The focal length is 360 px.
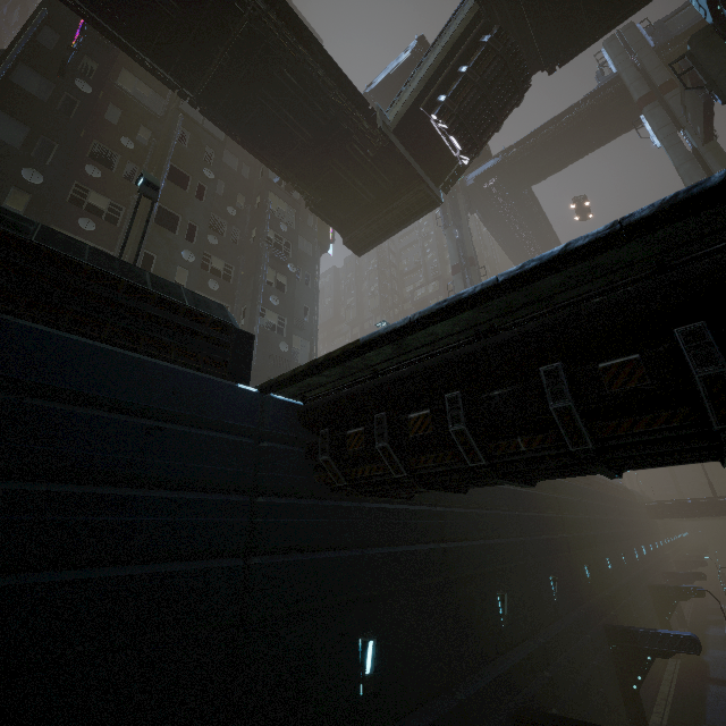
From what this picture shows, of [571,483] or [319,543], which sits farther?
[571,483]

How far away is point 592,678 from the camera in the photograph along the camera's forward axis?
14.9 m

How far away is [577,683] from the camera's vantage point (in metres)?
13.9

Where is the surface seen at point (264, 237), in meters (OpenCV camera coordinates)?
(-5.97, -7.63, 22.09)

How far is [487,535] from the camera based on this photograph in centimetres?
1188

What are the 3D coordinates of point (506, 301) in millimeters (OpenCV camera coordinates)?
(1892, -815, 4785)

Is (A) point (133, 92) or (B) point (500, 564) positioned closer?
(B) point (500, 564)

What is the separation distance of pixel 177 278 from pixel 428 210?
1356 centimetres

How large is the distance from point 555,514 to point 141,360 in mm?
19585

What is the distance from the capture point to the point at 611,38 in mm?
29188

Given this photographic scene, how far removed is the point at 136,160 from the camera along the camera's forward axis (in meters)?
19.2

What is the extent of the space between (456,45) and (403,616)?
21357mm

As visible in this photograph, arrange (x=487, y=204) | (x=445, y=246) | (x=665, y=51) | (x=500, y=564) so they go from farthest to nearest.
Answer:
1. (x=445, y=246)
2. (x=487, y=204)
3. (x=665, y=51)
4. (x=500, y=564)

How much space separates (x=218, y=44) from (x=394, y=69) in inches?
745

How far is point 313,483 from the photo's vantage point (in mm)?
7098

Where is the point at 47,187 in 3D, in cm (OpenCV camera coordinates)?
(-1233, -684, 1417)

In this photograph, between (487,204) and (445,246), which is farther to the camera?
(445,246)

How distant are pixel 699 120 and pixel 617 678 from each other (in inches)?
1198

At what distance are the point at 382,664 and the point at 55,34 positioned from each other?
27.0 meters

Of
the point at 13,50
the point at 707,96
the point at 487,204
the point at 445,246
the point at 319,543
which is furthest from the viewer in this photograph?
the point at 445,246

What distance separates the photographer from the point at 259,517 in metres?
6.06

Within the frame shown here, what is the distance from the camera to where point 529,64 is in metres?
17.9

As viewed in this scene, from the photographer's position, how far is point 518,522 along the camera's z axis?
14.3 metres
